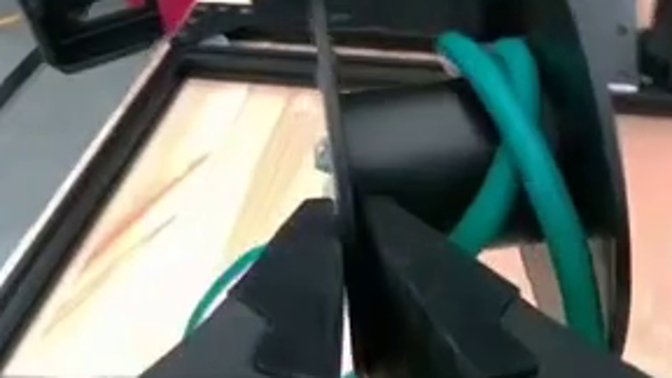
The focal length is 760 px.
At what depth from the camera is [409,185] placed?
0.12 meters

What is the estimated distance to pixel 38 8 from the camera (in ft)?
0.59

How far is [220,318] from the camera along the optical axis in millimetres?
71

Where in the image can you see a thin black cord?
[320,59]

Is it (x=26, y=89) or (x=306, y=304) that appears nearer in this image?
(x=306, y=304)

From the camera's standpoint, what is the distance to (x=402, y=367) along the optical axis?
0.271ft

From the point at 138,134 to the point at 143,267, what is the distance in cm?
12.0

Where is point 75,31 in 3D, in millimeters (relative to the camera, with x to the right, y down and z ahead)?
(-70, -42, 194)

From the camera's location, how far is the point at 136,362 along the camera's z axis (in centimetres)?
41.6

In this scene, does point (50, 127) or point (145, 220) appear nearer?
point (145, 220)

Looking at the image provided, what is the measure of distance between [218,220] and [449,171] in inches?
14.91

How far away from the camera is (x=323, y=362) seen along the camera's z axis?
64 mm

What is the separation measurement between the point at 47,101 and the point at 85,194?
1.61 meters

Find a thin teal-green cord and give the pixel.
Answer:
(519, 159)

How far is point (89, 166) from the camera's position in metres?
0.51

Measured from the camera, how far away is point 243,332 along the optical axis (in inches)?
2.67

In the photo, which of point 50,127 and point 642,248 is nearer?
point 642,248

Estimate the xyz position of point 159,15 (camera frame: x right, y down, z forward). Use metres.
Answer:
(-0.049, -0.048, 0.202)

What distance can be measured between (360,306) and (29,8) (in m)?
0.13
